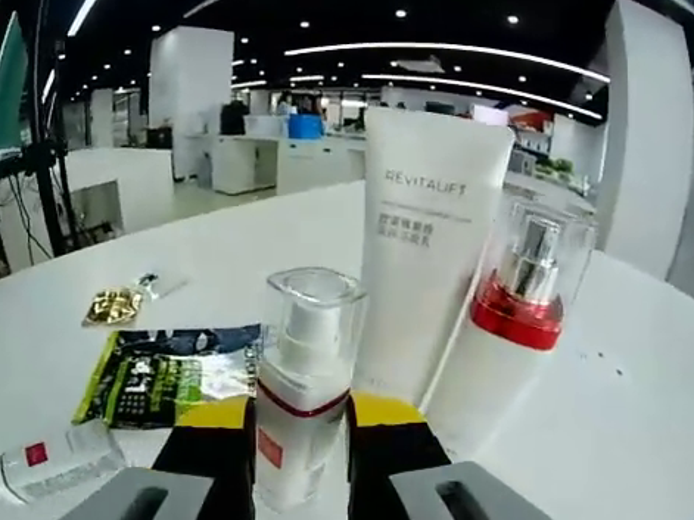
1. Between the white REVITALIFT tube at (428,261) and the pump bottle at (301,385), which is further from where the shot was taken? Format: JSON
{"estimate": "white REVITALIFT tube"}
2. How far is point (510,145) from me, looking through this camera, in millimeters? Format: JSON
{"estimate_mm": 98}
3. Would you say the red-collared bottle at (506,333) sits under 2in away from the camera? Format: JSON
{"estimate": false}
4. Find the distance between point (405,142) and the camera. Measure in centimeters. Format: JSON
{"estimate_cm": 11.3}
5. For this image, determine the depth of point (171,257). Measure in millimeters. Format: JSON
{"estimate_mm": 379}
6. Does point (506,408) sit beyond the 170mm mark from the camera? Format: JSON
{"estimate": false}
